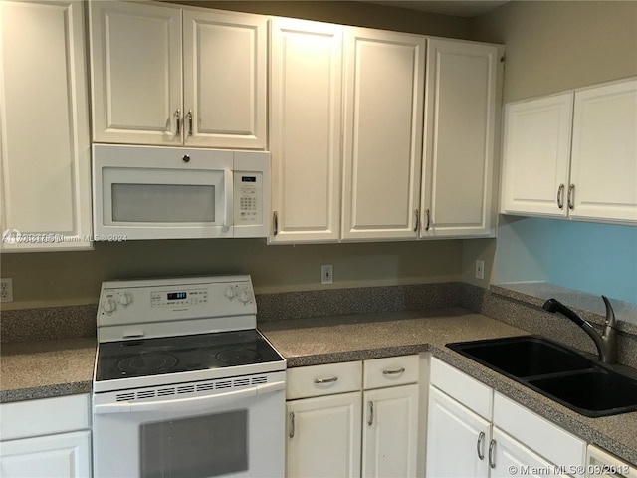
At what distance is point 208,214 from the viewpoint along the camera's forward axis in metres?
2.26

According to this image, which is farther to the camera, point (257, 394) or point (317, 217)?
point (317, 217)

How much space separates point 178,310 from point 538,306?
1.68 metres

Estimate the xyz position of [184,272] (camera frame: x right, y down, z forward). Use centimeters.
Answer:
(-64, 16, 260)

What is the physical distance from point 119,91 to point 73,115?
199 millimetres

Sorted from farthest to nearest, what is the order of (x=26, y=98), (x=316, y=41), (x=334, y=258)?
1. (x=334, y=258)
2. (x=316, y=41)
3. (x=26, y=98)

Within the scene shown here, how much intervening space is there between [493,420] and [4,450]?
5.70 feet

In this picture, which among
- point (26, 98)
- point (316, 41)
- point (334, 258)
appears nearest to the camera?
point (26, 98)

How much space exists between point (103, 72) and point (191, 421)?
54.4 inches

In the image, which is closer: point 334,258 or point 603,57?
point 603,57

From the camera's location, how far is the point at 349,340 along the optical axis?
2.43 meters

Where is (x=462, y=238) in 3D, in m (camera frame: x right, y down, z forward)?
(0.78, 0.00, 2.91)

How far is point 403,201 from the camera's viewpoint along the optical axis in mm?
2609

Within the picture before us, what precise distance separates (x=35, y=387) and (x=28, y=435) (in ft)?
0.57

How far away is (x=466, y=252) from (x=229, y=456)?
5.73 ft

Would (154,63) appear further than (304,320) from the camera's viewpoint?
No

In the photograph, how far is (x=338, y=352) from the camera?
7.47 ft

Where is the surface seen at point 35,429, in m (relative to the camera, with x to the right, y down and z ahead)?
(-0.99, 0.66, 1.88)

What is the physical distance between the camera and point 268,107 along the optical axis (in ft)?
7.65

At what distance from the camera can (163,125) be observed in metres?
2.19

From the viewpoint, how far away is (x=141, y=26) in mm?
2127

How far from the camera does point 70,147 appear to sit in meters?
2.08

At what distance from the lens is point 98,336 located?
7.65 ft
